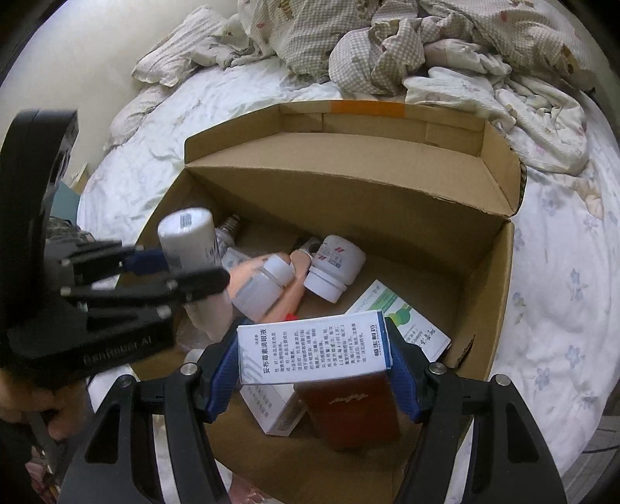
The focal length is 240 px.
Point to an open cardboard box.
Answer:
(484, 271)

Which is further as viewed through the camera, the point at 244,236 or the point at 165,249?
the point at 244,236

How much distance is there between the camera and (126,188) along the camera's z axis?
428mm

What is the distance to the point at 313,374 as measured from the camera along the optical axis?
8.1 cm

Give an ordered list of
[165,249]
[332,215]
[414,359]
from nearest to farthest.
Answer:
1. [414,359]
2. [165,249]
3. [332,215]

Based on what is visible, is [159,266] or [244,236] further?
[244,236]

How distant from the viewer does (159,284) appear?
0.094 m

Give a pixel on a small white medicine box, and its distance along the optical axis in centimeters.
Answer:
(310, 347), 8.6 centimeters

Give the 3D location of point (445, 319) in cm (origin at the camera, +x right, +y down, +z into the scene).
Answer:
(10.3, 4.8, 16.0)

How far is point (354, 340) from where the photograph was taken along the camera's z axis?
87 millimetres

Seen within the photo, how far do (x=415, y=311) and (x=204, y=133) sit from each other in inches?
9.10

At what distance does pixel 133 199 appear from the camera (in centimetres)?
38.2

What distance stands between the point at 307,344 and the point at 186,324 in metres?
0.182

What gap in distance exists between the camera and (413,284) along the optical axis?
0.178 m

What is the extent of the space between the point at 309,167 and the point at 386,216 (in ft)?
0.190

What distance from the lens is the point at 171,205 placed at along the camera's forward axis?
182mm

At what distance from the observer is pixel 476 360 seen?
87 mm

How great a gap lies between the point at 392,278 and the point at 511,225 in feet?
0.347

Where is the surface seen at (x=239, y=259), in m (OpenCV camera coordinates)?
(-0.069, 0.001, 0.219)
